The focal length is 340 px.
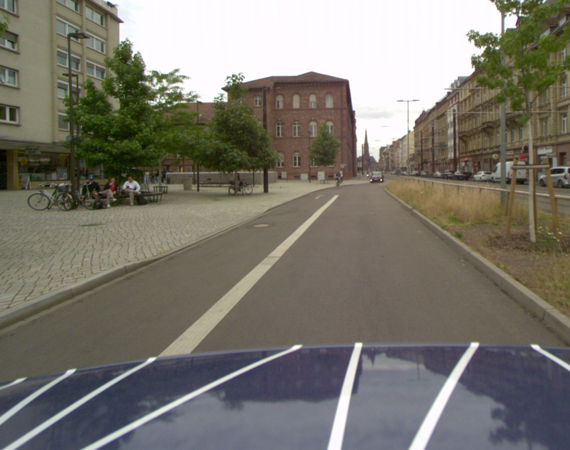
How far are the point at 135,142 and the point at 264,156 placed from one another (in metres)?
7.62

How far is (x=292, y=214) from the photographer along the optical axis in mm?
13653

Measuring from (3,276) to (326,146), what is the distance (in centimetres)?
3709

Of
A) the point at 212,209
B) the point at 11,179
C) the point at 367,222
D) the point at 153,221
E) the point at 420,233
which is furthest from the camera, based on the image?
the point at 11,179

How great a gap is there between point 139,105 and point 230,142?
708cm

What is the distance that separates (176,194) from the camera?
26298 millimetres

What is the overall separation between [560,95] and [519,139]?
33.4 ft

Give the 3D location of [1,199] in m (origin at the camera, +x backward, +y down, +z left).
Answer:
(-22.81, -1.67, 15.04)

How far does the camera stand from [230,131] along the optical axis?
2307 cm

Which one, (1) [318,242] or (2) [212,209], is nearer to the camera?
(1) [318,242]

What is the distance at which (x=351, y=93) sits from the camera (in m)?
62.4

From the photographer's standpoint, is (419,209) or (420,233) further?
(419,209)

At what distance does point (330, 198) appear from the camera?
20732 mm

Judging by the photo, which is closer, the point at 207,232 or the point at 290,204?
the point at 207,232

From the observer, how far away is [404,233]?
28.1 ft

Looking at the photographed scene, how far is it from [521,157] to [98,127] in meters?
43.8

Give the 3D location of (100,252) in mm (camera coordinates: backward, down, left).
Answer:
(-8402, 492, 3683)

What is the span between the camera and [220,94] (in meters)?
22.3

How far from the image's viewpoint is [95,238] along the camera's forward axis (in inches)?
404

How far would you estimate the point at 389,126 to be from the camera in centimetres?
6028

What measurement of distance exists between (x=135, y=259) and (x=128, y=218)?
723 centimetres

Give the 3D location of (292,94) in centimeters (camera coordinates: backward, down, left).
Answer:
(-5643, -2188, -157)

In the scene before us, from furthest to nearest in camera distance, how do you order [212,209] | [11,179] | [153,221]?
1. [11,179]
2. [212,209]
3. [153,221]
